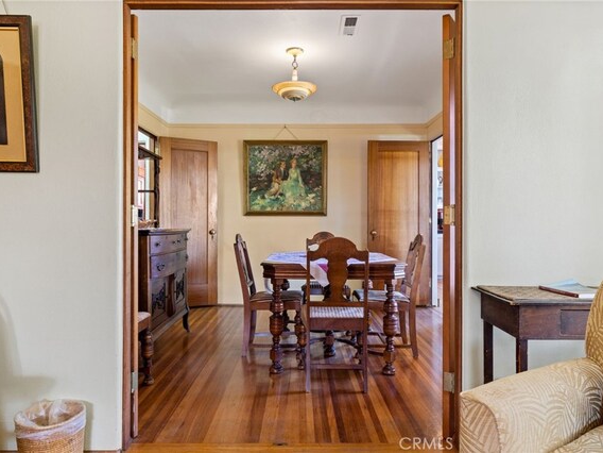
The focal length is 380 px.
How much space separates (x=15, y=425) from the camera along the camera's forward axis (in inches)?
62.0

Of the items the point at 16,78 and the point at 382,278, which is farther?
the point at 382,278

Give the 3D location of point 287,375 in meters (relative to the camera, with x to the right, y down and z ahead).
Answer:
(-0.10, 1.04, 2.62)

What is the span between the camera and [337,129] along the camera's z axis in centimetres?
489

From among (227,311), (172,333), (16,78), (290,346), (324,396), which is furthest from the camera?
(227,311)

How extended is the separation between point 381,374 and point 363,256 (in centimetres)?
93

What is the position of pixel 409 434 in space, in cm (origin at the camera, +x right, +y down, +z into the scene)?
(53, 103, 185)

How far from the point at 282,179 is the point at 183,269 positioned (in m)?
1.92

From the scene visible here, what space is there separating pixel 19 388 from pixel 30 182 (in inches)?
36.3

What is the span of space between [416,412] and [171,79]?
12.6ft

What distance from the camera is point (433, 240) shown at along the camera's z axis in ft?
15.9

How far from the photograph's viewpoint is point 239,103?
4805 millimetres

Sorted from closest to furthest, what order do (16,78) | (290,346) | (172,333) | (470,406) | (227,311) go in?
(470,406) < (16,78) < (290,346) < (172,333) < (227,311)

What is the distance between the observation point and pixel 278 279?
2658 mm

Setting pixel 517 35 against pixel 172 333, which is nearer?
pixel 517 35

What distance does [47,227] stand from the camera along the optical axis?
169 centimetres

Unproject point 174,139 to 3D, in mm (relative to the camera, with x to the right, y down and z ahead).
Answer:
(-1516, -1033, 4480)

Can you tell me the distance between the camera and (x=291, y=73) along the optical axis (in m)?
3.90

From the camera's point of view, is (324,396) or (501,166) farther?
(324,396)

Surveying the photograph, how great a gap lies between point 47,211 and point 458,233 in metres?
1.87

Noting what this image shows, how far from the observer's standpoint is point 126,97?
5.61 feet

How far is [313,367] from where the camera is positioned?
93.2 inches

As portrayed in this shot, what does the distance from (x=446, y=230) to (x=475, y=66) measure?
763mm
